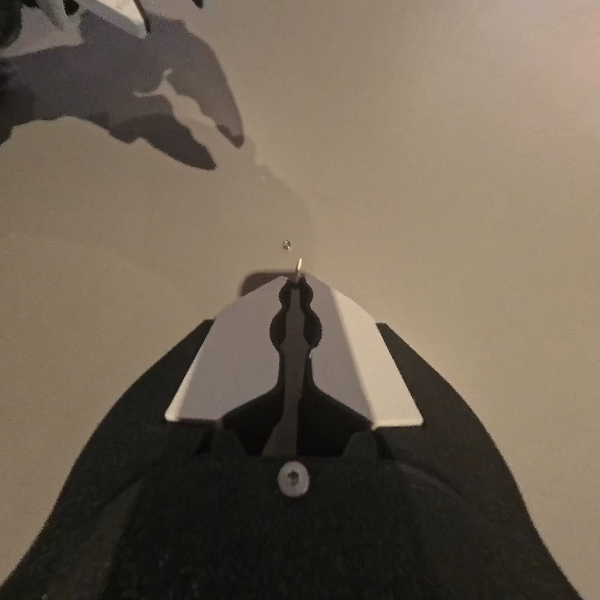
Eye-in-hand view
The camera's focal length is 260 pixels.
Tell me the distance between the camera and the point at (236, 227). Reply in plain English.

The camera is 0.179 metres from the point at (236, 227).

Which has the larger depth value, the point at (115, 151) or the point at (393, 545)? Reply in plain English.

My answer is the point at (115, 151).

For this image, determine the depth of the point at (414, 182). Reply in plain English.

Around 0.174 metres.

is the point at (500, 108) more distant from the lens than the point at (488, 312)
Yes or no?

yes

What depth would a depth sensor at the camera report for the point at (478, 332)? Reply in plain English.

It's about 0.153 metres away.

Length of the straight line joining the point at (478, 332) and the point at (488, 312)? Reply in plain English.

That's roughly 0.013 metres.

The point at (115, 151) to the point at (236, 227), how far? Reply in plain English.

~0.122 metres

